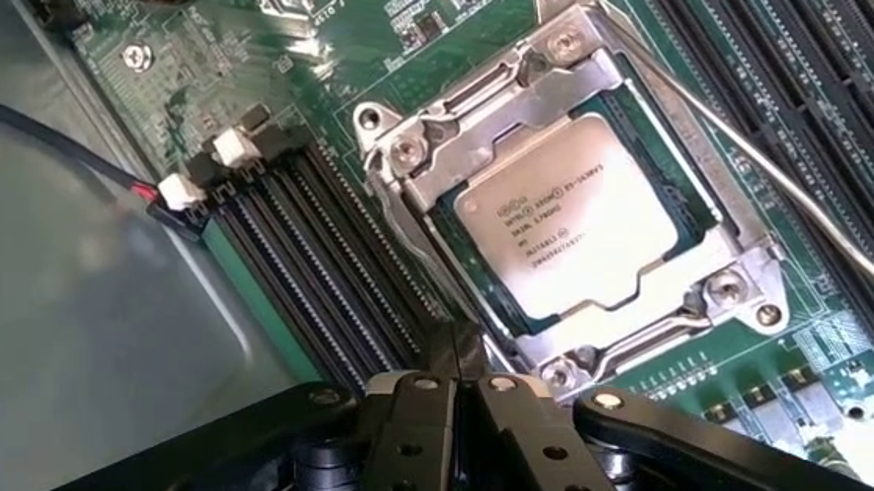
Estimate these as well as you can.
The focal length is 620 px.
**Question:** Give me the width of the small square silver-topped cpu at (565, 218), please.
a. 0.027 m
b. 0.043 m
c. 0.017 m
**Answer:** b

